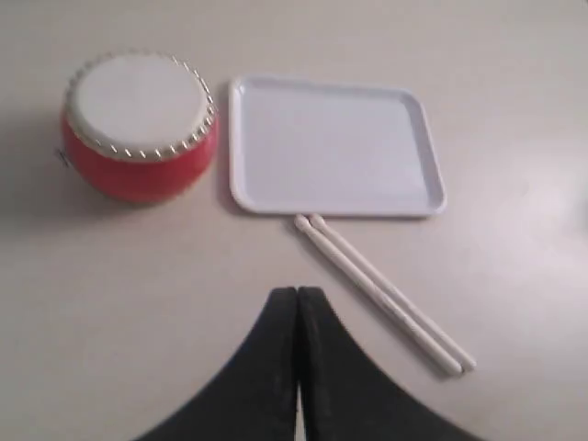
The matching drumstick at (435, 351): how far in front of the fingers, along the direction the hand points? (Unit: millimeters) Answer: I'd say 271 millimeters.
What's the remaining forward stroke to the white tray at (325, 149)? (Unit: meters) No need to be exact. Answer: About 0.41 meters.
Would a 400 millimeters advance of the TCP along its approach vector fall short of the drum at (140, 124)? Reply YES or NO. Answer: NO
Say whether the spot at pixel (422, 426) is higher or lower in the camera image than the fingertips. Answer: In the camera image, the spot at pixel (422, 426) appears lower than the fingertips.
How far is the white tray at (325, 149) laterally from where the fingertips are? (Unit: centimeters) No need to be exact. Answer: 4 centimeters to the right to line up with the white tray at (325, 149).
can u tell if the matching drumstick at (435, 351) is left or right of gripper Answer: It's right for the matching drumstick at (435, 351).
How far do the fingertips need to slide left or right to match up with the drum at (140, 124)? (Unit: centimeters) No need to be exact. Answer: Roughly 12 centimeters to the left.
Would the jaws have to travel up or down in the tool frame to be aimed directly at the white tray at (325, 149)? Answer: To aim directly at the white tray at (325, 149), the end effector must shift, in its own frame, down.
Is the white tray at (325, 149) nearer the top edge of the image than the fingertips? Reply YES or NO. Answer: YES.
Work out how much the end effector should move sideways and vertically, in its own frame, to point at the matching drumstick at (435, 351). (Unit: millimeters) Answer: The alignment correction needed for the matching drumstick at (435, 351) in the tool frame is 142 millimeters to the right and 227 millimeters down.
